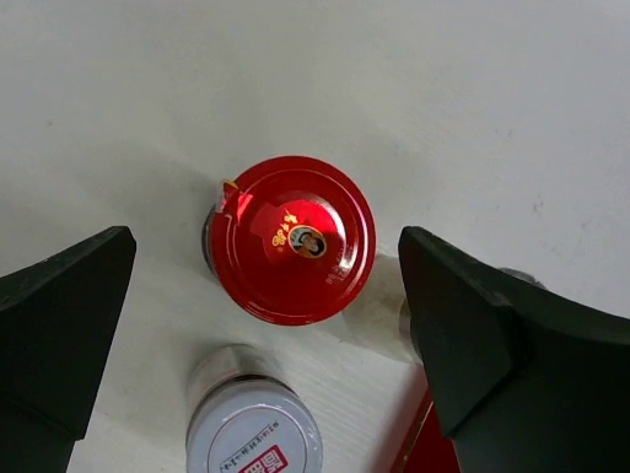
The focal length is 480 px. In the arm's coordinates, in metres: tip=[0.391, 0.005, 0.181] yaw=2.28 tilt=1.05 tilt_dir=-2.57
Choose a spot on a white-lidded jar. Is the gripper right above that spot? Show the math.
White-lidded jar: pixel (252, 426)
Spot straight below the gripper: (248, 241)
Gap right in the image ≈ 0.010 m
Gap up in the image ≈ -0.081 m
Image right, in the arm's axes = (cos(yaw), sin(yaw)) = (cos(2.28), sin(2.28)) = (-0.651, 0.759)
Image up, in the arm's axes = (-sin(yaw), cos(yaw)) = (-0.759, -0.651)
Move = gap right × image right + gap up × image up = 0.010 × (-0.651, 0.759) + (-0.081) × (-0.759, -0.651) = (0.055, 0.060) m
New position = tip + move = (0.391, 0.005) + (0.055, 0.060) = (0.446, 0.065) m
Length of the move = √(0.055² + 0.060²) = 0.081 m
Lined up (within 0.02 m)? 0.081 ≥ 0.02, so no
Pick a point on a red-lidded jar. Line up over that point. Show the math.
Red-lidded jar: pixel (290, 230)
Spot straight below the gripper: (248, 241)
Gap right in the image ≈ 0.017 m
Gap up in the image ≈ 0.004 m
Image right, in the arm's axes = (cos(yaw), sin(yaw)) = (cos(2.28), sin(2.28)) = (-0.651, 0.759)
Image up, in the arm's axes = (-sin(yaw), cos(yaw)) = (-0.759, -0.651)
Move = gap right × image right + gap up × image up = 0.017 × (-0.651, 0.759) + 0.004 × (-0.759, -0.651) = (-0.014, 0.010) m
New position = tip + move = (0.391, 0.005) + (-0.014, 0.010) = (0.377, 0.015) m
Length of the move = √((-0.014)² + 0.010²) = 0.017 m
Lined up before the move (within 0.02 m)? 0.017 < 0.02, so yes
